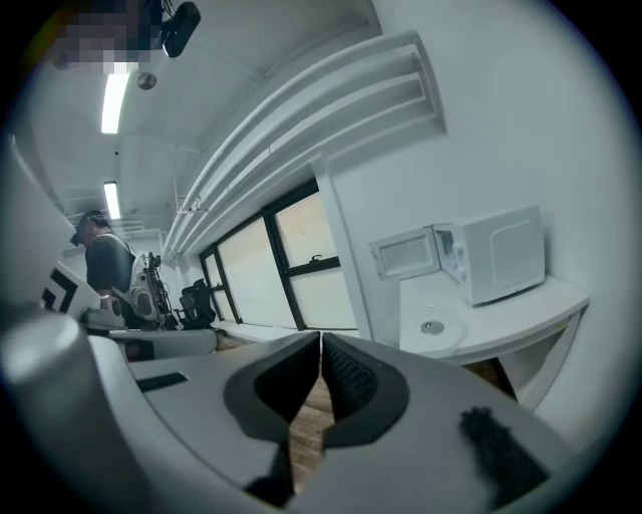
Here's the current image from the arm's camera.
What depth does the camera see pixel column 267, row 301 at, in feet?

About 7.1 ft

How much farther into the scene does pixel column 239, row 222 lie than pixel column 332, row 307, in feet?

About 1.4 ft

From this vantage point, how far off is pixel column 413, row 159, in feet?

About 2.7 ft

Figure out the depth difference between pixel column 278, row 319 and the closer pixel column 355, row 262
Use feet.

About 3.2 ft

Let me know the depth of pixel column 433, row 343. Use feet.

About 0.9 ft

